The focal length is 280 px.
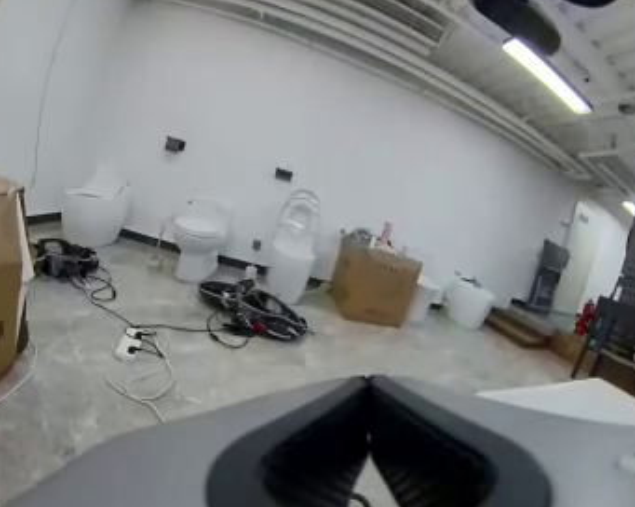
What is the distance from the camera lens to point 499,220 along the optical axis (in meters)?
3.188

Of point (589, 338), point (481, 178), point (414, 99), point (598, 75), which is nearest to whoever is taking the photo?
point (598, 75)

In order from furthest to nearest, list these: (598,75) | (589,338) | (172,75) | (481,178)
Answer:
(481,178) → (172,75) → (589,338) → (598,75)

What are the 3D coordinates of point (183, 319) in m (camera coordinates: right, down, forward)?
(-0.796, 0.387, 1.608)

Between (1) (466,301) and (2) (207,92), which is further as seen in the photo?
(1) (466,301)

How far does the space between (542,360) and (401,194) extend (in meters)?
2.390

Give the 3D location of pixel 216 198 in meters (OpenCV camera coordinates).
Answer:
(-1.002, -0.533, 2.734)

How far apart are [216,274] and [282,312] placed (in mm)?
911

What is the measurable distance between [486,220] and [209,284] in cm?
322.9

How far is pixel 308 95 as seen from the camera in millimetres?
2627

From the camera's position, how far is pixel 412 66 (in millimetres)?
2308

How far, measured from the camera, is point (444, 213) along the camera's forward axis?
3.062 metres

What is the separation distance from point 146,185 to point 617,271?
812.9 centimetres

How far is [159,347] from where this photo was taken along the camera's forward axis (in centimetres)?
127.4

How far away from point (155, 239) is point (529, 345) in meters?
4.179

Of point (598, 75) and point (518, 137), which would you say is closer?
point (598, 75)

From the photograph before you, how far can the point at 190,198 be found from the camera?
2701 millimetres

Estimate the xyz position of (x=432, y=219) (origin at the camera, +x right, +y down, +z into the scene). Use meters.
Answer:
(1.337, -0.403, 3.055)

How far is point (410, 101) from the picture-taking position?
275.3cm

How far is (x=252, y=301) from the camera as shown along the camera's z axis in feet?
6.115

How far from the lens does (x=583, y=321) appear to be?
246.5cm

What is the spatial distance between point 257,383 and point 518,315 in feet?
11.317

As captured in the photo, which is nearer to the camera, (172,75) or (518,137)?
(172,75)
